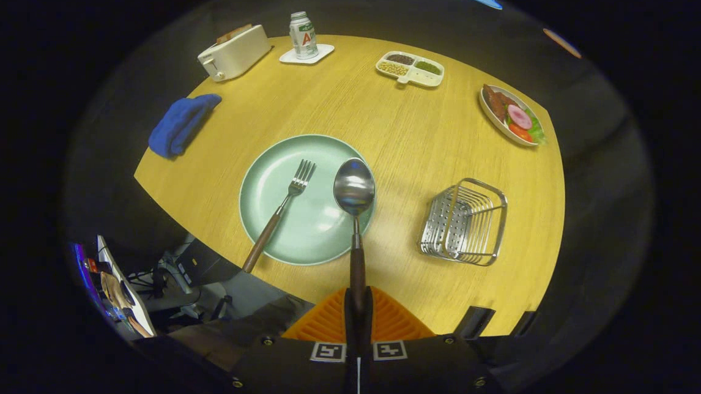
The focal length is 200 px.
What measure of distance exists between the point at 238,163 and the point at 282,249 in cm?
19.6

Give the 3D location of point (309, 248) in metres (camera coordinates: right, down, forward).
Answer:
(-0.056, 0.080, 0.264)

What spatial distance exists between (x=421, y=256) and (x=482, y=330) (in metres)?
0.203

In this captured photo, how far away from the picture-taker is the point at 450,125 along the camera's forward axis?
1.087 ft

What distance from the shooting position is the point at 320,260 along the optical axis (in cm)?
23.8

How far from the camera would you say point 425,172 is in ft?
0.997

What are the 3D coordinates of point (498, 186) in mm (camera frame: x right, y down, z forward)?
(268, -27, 294)

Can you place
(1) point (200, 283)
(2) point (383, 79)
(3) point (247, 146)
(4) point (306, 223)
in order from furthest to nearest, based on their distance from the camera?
(1) point (200, 283), (2) point (383, 79), (3) point (247, 146), (4) point (306, 223)

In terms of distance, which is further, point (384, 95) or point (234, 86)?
point (234, 86)

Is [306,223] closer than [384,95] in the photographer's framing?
Yes

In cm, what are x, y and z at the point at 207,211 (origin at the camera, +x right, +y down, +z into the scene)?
(-25.7, 2.5, 29.2)

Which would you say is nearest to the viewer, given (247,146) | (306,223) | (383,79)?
(306,223)

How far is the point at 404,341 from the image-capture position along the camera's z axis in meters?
0.063

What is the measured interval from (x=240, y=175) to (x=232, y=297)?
106.7 cm

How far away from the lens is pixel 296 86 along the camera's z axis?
37.1cm

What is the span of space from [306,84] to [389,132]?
234 mm

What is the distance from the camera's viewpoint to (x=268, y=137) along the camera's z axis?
331 mm

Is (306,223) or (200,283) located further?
(200,283)

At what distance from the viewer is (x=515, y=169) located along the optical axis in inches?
11.93

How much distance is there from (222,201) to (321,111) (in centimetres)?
25.9

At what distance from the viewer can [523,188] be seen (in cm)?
29.1

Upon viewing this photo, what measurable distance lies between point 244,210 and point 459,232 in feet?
1.063

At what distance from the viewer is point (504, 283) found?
0.789 ft
